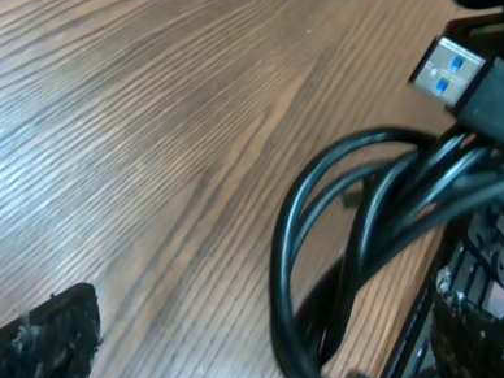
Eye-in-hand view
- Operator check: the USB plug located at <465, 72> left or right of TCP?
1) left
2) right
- 2)
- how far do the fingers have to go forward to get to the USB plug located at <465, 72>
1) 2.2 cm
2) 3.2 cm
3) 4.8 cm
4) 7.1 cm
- 3)
